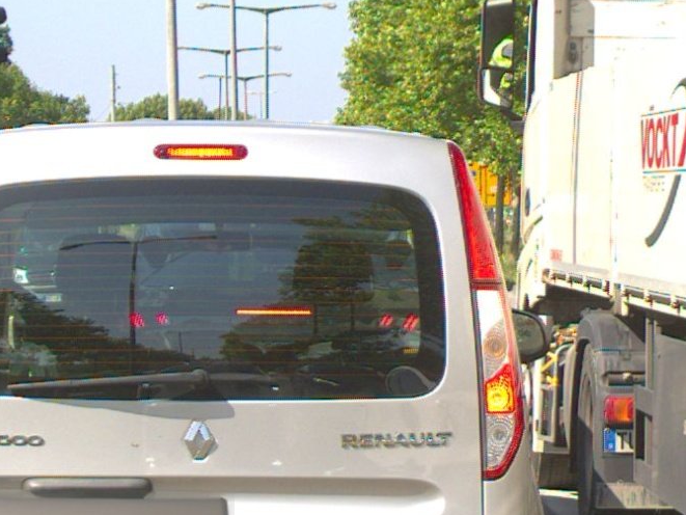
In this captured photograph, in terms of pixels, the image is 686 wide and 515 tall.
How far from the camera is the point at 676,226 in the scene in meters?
14.9

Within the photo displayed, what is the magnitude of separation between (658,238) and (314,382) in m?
6.87

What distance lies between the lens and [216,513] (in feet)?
28.7

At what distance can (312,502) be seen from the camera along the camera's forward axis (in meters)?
8.76

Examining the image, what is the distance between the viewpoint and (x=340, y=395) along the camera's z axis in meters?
8.81

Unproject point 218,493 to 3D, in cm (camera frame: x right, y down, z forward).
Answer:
(-31, 58, 874)

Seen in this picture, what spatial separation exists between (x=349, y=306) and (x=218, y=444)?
5.93 ft

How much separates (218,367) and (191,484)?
1.36 feet

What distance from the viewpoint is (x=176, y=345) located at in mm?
10827

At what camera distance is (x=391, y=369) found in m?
8.84

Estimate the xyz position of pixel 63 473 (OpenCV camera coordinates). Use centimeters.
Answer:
(-69, 53, 874)

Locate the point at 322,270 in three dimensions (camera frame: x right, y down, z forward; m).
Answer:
(-0.06, 0.04, 10.54)

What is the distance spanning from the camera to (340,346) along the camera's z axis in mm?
8753

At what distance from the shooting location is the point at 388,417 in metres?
8.74

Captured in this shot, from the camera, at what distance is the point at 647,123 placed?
52.2 ft
